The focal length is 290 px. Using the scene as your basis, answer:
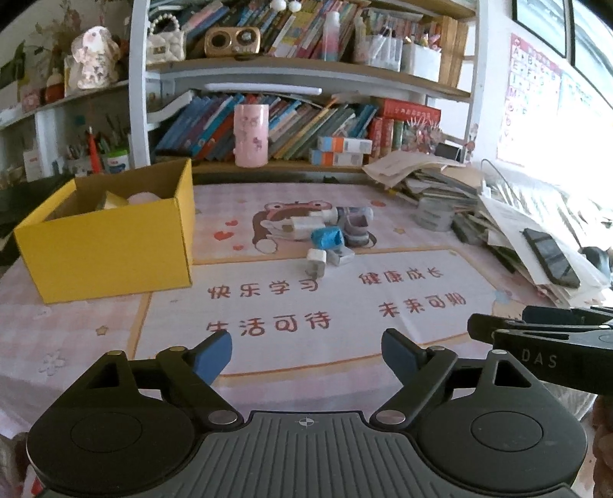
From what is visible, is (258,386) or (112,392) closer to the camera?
(112,392)

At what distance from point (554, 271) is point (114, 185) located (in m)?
0.765

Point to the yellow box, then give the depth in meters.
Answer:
(111,234), 0.266 meters

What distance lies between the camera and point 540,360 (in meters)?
0.094

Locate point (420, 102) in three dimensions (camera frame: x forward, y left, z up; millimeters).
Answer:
(900, -424, 614)

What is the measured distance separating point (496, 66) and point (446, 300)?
1215mm

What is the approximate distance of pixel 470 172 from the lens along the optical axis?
1.996ft

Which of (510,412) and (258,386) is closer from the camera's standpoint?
(510,412)

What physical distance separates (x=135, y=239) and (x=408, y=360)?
301mm

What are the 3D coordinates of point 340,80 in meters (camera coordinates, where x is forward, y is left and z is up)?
(0.745, -0.099, 0.565)

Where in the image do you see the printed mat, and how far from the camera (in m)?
[307,307], 0.324 m

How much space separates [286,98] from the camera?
0.675 m

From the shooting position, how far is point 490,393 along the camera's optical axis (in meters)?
0.060

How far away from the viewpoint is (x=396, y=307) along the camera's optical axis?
1.096 feet

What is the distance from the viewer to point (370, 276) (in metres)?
0.386

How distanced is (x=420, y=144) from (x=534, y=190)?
738 millimetres

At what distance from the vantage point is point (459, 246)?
0.488 metres

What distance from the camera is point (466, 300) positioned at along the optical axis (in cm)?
35.1
